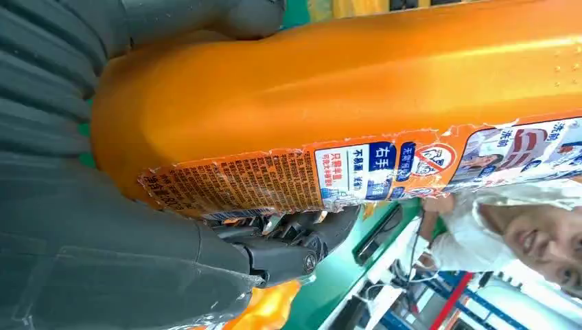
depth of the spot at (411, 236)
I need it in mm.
831 mm.
